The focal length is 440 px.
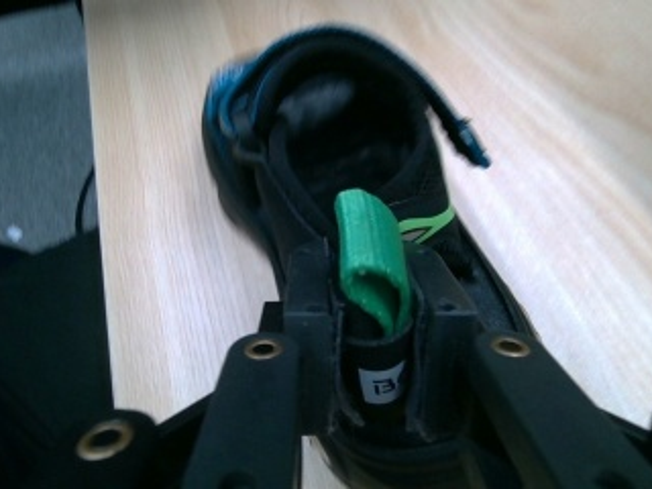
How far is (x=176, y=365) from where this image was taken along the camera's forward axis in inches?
6.51

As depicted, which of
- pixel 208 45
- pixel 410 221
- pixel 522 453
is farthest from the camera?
pixel 208 45

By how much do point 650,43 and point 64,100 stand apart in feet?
4.030

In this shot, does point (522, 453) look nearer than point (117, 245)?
Yes

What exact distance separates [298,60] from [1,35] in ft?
5.073

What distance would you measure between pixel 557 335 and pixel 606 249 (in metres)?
0.044

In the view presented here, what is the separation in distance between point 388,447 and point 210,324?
3.80 inches

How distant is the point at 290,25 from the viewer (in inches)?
9.95

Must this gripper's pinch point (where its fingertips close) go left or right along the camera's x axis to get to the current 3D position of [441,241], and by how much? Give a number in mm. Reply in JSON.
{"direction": "right", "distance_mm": 24}

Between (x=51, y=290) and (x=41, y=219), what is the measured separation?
2.578 ft

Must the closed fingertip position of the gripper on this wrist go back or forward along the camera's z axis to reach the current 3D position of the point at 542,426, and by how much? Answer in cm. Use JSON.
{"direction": "back", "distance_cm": 6.0}

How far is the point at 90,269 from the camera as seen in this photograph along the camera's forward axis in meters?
0.291

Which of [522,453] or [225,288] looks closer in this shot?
[522,453]

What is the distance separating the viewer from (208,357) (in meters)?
0.166

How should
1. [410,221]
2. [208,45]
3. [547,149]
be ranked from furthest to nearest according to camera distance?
[208,45] → [547,149] → [410,221]

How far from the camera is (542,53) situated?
0.229 m

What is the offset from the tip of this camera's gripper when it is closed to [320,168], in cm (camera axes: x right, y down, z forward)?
(-1.0, -3.0, 2.6)

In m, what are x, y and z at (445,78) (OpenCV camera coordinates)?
(0.061, -0.085, 0.226)

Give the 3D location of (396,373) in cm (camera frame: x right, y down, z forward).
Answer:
(1.3, 2.4, 8.4)

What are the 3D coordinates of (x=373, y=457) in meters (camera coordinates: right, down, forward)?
(0.010, 0.046, 0.096)

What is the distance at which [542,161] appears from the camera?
0.648ft

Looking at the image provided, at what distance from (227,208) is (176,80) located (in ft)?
0.302

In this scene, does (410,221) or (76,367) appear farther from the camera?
(76,367)

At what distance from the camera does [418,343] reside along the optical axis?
80 millimetres

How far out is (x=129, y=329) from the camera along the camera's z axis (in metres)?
0.173

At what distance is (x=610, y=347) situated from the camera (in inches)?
6.22

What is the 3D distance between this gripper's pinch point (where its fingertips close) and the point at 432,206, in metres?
0.029
